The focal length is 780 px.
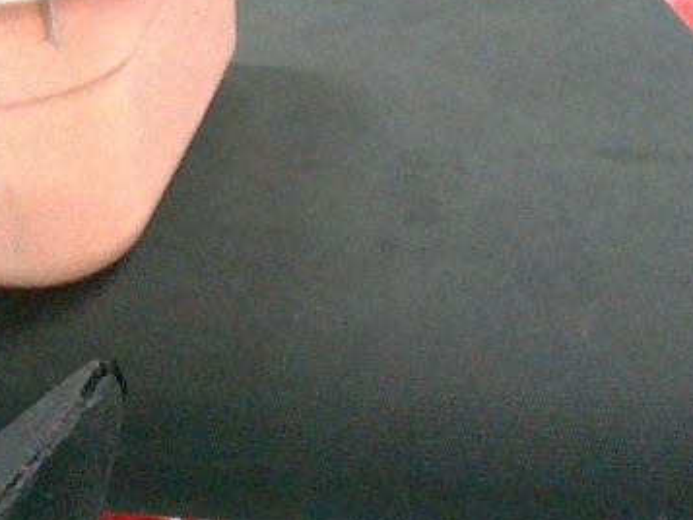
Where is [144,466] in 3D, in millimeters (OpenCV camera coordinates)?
(-76, 78, 300)

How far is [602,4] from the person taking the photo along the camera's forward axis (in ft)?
2.26

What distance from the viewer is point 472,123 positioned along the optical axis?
0.48 metres

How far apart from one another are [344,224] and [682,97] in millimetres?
276

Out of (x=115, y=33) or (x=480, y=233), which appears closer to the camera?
(x=115, y=33)

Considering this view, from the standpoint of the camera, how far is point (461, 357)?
316 millimetres

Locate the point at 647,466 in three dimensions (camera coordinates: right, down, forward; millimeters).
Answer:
(109, 75, 286)

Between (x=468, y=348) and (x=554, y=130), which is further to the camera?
(x=554, y=130)

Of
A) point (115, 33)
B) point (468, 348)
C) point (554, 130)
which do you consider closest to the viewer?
point (115, 33)

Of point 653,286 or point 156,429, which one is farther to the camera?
point 653,286

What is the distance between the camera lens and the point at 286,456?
0.30m

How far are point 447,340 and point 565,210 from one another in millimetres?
120

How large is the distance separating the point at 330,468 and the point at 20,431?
218 mm

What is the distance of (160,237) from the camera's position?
378 millimetres

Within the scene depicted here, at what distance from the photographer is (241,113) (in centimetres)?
49.4

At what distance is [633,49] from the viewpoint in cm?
59.7

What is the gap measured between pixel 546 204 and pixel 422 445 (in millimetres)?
164

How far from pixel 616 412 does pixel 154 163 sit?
8.76 inches

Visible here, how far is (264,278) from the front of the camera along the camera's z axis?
35.3cm

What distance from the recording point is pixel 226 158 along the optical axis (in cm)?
44.5

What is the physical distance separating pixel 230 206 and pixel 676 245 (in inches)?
8.71

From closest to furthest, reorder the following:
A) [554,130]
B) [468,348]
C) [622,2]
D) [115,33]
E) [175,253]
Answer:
1. [115,33]
2. [468,348]
3. [175,253]
4. [554,130]
5. [622,2]

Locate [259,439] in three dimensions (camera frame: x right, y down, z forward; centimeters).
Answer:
(-3.3, 6.7, 29.9)
